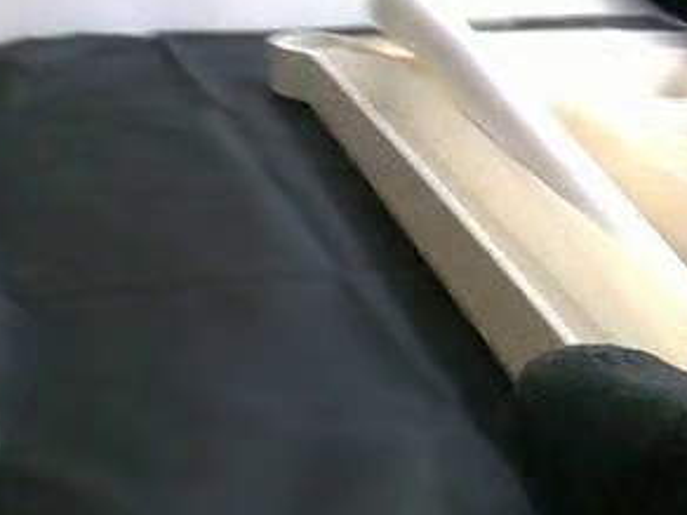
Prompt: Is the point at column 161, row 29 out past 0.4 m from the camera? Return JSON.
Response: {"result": true}

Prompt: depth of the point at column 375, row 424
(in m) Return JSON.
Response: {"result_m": 0.321}

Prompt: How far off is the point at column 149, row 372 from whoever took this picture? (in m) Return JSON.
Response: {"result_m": 0.334}

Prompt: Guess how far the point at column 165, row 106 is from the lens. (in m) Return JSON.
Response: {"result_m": 0.589}

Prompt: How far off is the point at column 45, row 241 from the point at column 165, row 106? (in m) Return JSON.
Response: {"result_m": 0.195}

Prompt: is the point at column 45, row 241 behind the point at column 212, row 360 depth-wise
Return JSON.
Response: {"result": true}

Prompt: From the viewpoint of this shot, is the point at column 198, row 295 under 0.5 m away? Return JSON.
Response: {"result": true}

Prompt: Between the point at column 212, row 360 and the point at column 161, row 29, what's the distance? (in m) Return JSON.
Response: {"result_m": 0.544}

